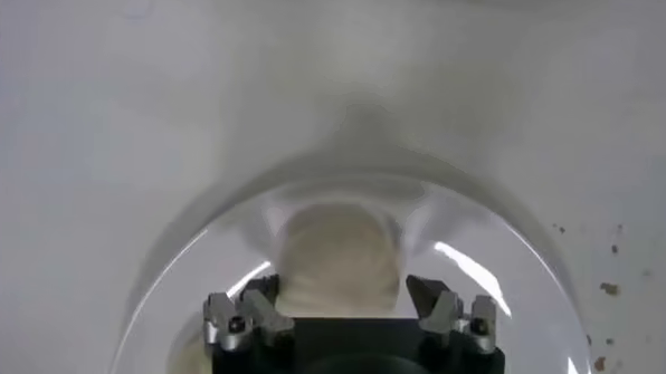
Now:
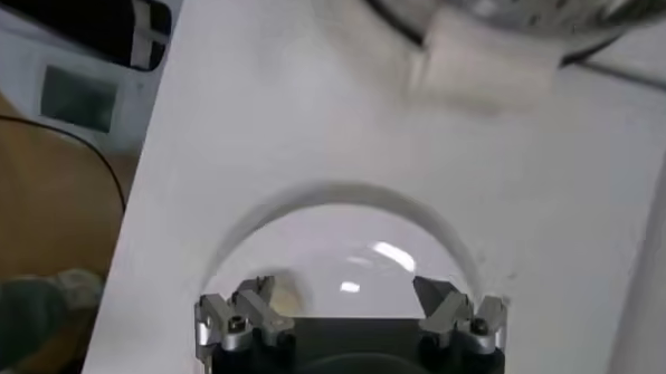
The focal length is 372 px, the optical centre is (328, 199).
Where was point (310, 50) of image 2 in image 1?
out of view
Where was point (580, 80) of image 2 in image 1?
out of view
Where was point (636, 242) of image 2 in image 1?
out of view
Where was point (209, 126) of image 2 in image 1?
[92, 86]
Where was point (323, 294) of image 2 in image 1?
hidden
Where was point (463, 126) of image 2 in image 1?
[499, 25]
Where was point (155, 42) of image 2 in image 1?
hidden
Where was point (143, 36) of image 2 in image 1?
hidden
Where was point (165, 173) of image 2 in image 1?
[33, 173]
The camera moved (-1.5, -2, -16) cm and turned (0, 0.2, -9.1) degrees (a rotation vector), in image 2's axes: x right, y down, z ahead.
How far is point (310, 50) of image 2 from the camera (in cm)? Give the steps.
In image 1: out of view, so can't triangulate
Estimated depth ≈ 41.3 cm
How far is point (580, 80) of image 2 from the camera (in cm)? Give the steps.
In image 1: out of view, so can't triangulate
Estimated depth ≈ 43.3 cm
